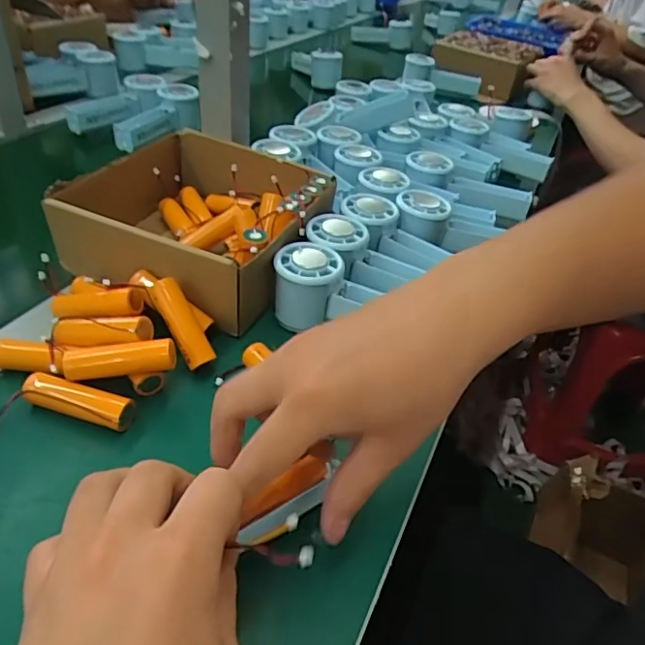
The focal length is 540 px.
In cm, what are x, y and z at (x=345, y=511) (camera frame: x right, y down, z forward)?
(1.2, 9.9, 28.2)

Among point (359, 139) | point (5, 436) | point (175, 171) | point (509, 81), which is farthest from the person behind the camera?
point (509, 81)

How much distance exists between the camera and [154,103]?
748 millimetres

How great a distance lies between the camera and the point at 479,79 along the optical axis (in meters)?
1.08

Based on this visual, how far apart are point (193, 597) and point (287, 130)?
0.57 meters

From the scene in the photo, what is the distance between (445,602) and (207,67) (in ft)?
1.81

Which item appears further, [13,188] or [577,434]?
[577,434]

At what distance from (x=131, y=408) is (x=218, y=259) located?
0.12 meters

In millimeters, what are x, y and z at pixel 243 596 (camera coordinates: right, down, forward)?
(-42, 144, 284)

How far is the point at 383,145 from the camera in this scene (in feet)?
2.24

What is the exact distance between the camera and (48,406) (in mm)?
358

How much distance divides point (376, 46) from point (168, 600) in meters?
1.45

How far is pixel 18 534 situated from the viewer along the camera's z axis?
304 mm

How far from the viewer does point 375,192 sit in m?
0.56

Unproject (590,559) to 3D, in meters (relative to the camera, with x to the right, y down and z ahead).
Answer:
(0.499, 0.441, 1.007)

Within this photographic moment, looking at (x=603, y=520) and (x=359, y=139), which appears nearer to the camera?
(x=359, y=139)

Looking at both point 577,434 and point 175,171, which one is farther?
point 577,434

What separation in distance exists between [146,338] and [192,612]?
0.724 feet

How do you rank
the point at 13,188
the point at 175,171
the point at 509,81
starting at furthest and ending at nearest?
the point at 509,81, the point at 13,188, the point at 175,171

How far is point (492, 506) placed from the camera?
129.0 cm

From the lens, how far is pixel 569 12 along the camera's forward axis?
167.3 cm

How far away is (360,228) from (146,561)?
0.36 metres

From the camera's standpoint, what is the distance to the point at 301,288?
16.82 inches
